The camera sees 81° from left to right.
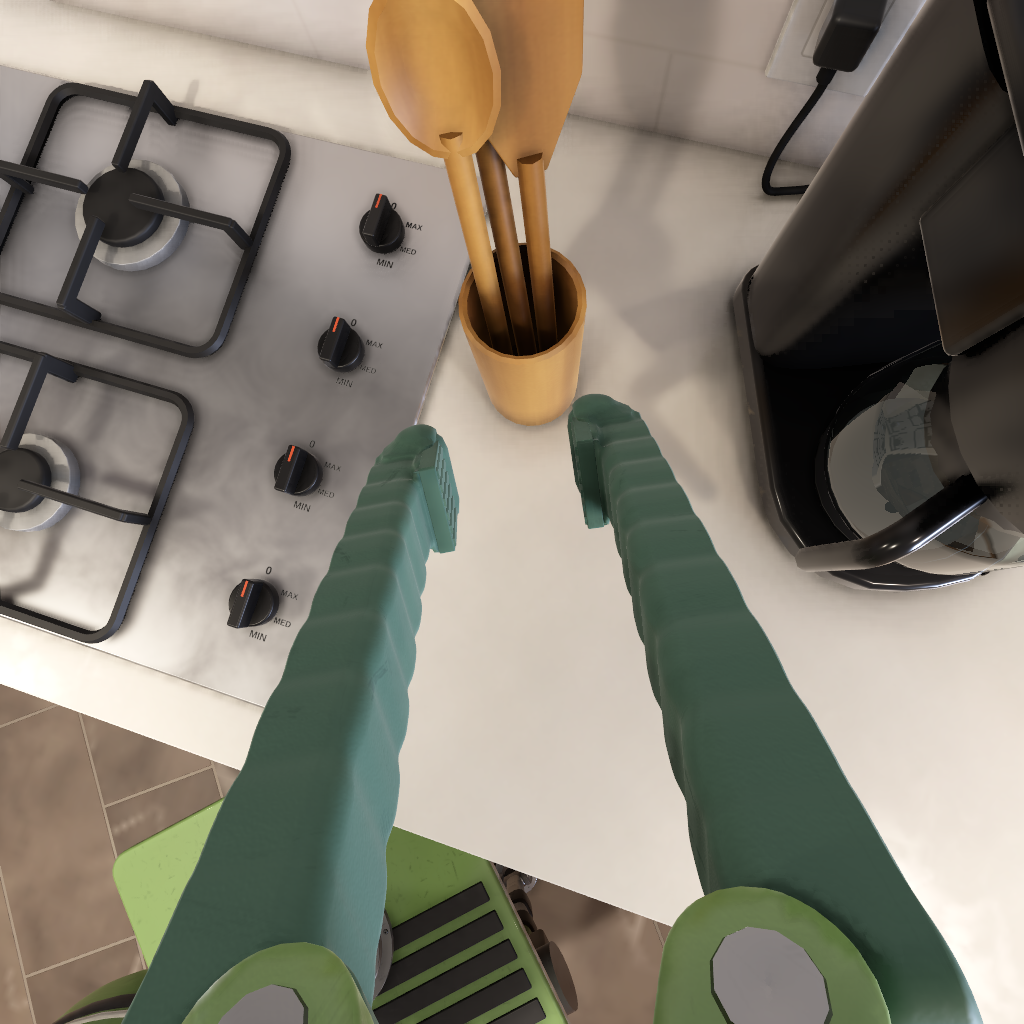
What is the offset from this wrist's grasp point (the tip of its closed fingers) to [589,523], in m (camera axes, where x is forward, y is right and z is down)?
(-0.028, 0.027, 0.023)

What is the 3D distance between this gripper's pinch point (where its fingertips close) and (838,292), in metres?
0.23

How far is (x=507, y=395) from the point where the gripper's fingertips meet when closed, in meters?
0.18

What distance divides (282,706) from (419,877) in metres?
0.91

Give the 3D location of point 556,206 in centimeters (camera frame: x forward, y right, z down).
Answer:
(49.1, 3.7, -25.2)

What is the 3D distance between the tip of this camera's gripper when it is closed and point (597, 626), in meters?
0.25

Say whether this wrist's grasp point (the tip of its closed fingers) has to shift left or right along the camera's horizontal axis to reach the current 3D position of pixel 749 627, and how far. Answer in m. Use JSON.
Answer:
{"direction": "right", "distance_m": 0.039}

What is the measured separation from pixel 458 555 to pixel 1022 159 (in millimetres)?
371

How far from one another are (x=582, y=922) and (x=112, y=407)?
1375mm

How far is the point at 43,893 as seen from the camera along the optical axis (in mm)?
1407

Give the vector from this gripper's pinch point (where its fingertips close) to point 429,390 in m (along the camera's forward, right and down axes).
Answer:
(0.248, -0.067, -0.080)

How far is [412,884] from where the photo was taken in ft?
2.81

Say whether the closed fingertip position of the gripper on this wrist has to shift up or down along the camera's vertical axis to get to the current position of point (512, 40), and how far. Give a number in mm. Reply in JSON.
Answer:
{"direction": "up", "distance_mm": 166}

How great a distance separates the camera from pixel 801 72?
15.76 inches

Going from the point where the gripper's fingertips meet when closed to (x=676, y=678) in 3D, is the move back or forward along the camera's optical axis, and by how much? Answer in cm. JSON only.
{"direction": "back", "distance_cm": 14.0}

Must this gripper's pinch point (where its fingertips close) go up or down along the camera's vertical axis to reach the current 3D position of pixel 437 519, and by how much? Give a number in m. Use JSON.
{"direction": "down", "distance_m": 0.021}

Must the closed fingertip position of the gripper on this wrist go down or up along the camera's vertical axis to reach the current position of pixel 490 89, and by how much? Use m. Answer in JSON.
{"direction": "up", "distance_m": 0.147}

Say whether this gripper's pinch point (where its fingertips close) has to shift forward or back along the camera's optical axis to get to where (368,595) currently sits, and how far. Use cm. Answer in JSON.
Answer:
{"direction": "back", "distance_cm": 10.2}

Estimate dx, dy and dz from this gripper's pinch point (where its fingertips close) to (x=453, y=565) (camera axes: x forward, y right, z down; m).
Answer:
(0.229, -0.045, 0.060)

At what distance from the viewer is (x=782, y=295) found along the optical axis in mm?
377
